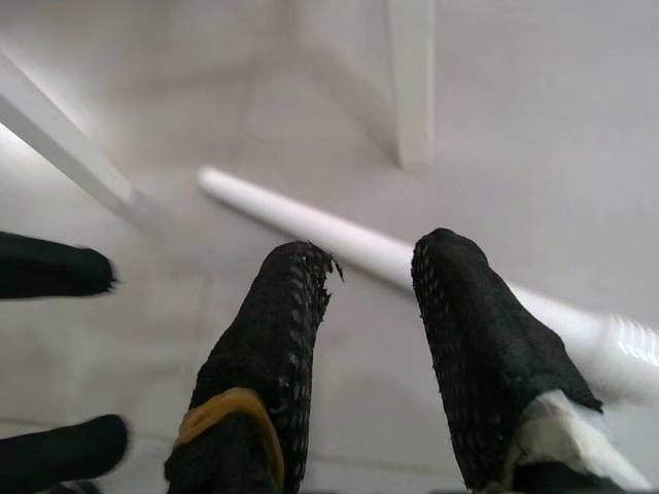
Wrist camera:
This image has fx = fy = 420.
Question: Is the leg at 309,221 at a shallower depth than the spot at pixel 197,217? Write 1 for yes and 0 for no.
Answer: 1

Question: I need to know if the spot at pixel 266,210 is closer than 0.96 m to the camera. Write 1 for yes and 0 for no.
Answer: 1

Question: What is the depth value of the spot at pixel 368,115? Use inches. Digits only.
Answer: 17.5

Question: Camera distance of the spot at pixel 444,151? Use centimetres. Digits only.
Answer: 39.8

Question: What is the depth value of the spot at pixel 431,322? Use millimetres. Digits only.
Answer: 84

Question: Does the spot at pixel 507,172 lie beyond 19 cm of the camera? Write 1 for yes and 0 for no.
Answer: 1

